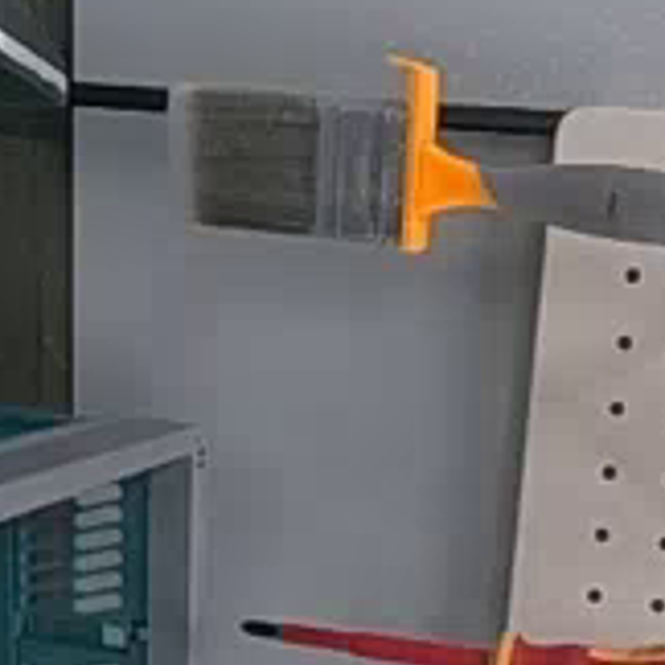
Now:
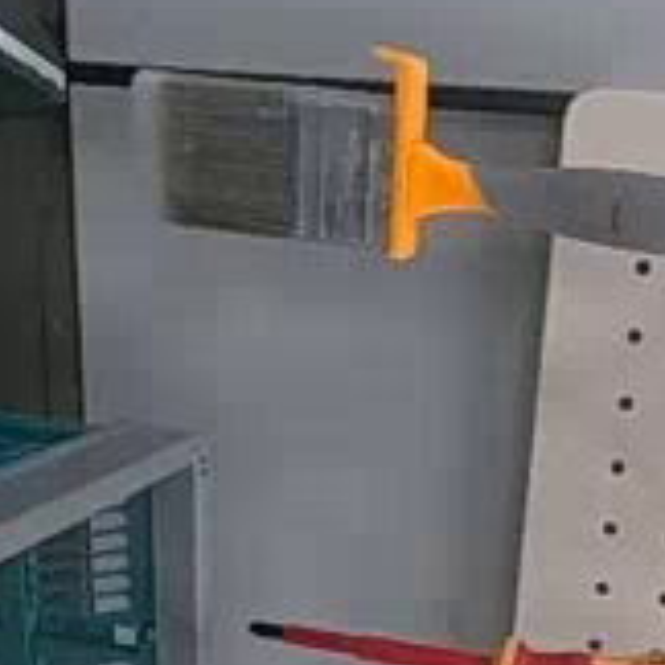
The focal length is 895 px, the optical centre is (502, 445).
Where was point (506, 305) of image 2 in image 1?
[498, 319]
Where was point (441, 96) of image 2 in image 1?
[445, 114]
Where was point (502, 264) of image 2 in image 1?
[494, 278]
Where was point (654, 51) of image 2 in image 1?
[640, 74]
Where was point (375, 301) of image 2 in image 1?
[369, 316]
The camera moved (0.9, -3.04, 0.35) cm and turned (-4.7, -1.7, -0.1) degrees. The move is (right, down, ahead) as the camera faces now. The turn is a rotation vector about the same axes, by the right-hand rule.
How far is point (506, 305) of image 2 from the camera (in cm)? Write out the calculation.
Match in image 1: (498, 319)
Lens distortion: small
With the camera's turn undone = (498, 319) rotated by (4.7, 1.7, 0.1) degrees = (525, 243)
Parallax in y = 243 - 305 = -62 px
Pixels from centre = 243 - 445 = -202 px
Depth = (focal length * move down - pixels from centre * move ahead) / parallax = (895 * (-3.04) - (-202) * 0.35) / (-62) = (-2720.8 - (-70.7)) / (-62) = -2650.1 / (-62) = 42.7 cm
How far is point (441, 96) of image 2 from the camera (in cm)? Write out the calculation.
Match in image 1: (445, 114)
Lens distortion: small
With the camera's turn undone = (445, 114) rotated by (4.7, 1.7, 0.1) degrees = (471, 28)
Parallax in y = 28 - 96 = -68 px
Pixels from centre = 28 - 445 = -417 px
Depth = (focal length * move down - pixels from centre * move ahead) / parallax = (895 * (-3.04) - (-417) * 0.35) / (-68) = (-2720.8 - (-145.95)) / (-68) = -2574.85 / (-68) = 37.9 cm
